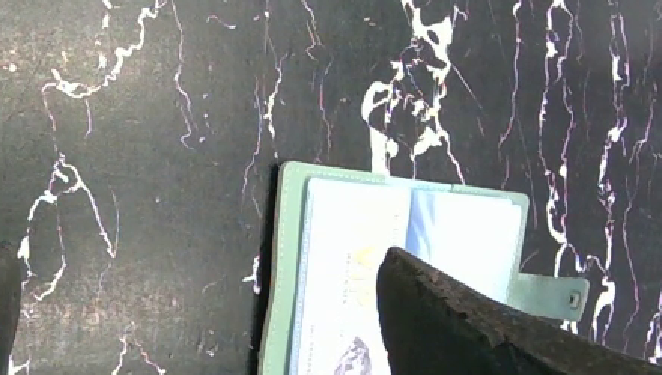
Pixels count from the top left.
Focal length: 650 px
- How far is the point at (203, 41) located from the point at (614, 73), in cm? A rough figure will do.
- 28 cm
- What's the depth of the point at (432, 219) in this frame, in cm? A rough figure will do.
- 32 cm
- Please tell me whether the point at (197, 374) or the point at (375, 91) is farther from the camera.
- The point at (375, 91)
- In this picture, how far from the camera is the point at (388, 219), in cm? A rough figure will do.
- 30 cm
